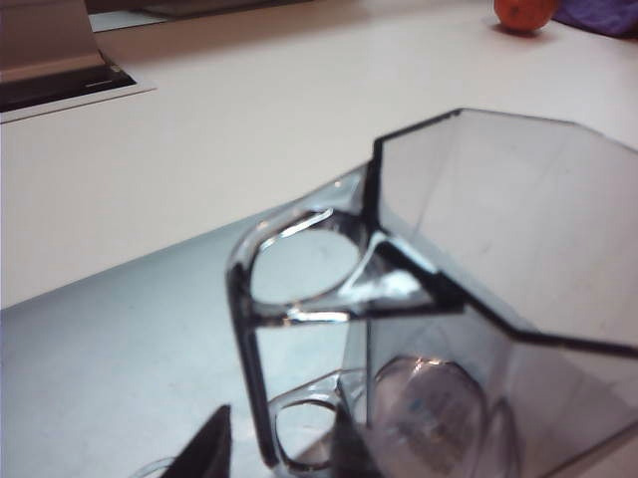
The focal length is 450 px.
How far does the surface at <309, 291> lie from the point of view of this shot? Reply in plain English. The surface at <309, 291> lies at roughly 8.1 inches from the camera.
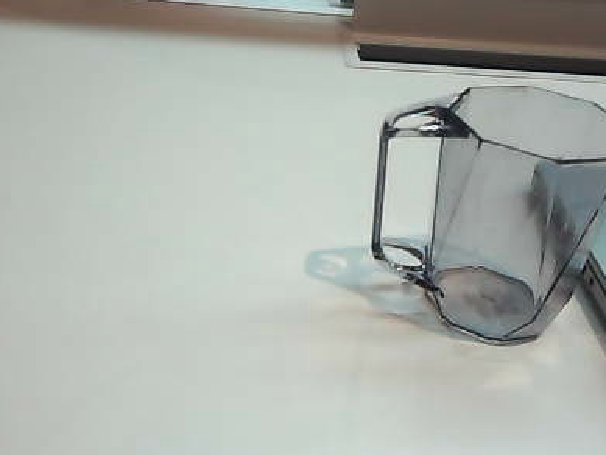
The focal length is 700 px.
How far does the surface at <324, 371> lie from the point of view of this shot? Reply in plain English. The surface at <324, 371> lies at roughly 12.3 inches from the camera.
